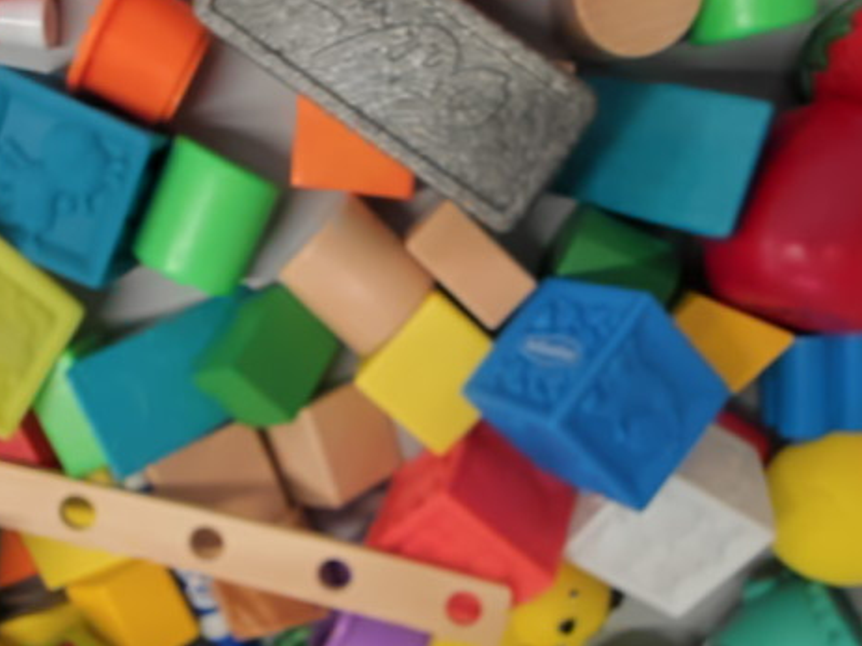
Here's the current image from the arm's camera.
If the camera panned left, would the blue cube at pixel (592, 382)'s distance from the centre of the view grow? Yes
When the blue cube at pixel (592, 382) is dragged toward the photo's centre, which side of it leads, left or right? Left
